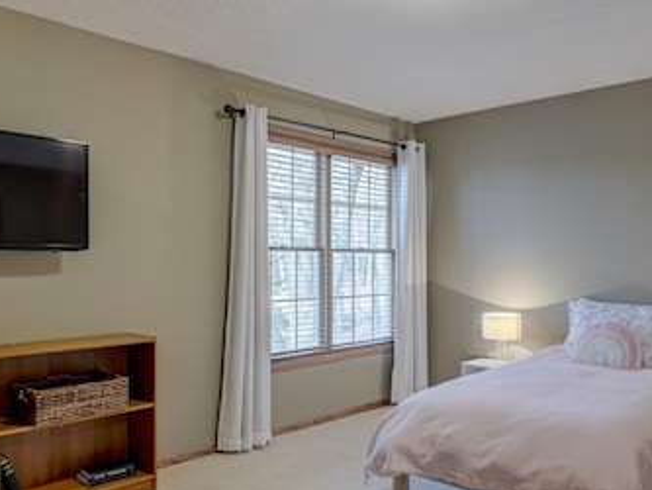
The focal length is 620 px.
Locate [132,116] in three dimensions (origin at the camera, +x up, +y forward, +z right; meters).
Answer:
(0.75, 3.77, -1.15)

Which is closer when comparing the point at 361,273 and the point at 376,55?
the point at 376,55

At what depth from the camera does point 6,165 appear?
122 inches

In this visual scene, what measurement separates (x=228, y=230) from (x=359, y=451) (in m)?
1.74

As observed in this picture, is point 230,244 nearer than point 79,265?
No

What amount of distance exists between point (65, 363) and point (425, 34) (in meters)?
2.72

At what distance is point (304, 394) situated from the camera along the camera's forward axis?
4.67m

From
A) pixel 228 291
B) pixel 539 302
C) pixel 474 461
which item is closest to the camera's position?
pixel 474 461

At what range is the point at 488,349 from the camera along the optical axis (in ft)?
17.1

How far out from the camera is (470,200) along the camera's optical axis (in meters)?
5.39

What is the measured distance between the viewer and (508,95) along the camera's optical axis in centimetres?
485

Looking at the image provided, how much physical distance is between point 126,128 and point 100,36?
514mm

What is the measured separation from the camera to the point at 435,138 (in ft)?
18.6

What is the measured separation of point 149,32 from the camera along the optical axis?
358cm

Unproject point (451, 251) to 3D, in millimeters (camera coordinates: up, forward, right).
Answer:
(-70, 5508, 1131)

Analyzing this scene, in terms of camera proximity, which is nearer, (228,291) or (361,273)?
(228,291)

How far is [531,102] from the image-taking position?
198 inches

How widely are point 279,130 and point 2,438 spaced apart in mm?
2647

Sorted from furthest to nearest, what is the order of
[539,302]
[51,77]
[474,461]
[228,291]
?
1. [539,302]
2. [228,291]
3. [51,77]
4. [474,461]

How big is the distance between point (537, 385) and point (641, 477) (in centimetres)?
93

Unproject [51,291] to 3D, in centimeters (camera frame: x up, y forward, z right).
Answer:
(-26, 337, -148)

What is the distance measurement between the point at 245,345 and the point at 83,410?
47.7 inches

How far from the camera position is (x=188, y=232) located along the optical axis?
4.03 m
